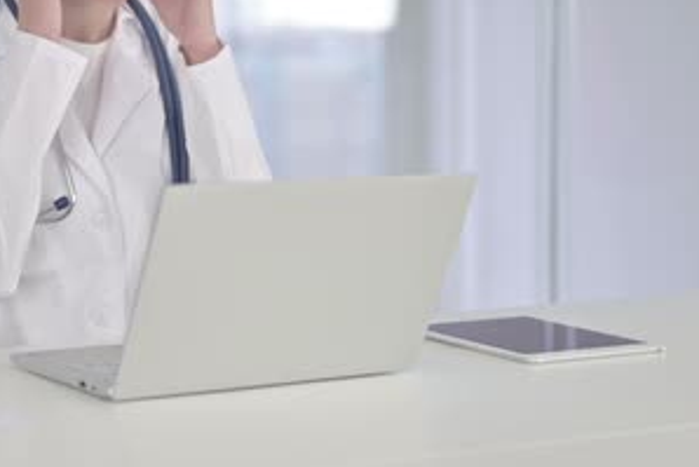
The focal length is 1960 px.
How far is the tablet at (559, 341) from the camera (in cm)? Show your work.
Edge pixels: (427, 332), (661, 350)
True size ≈ 29.0 cm
Size in pixels = √((661 - 427)² + (350 - 332)²) = 235 px
Distance = focal length × true size / size in pixels = 1960 × 29.0 / 235 = 241.9 cm
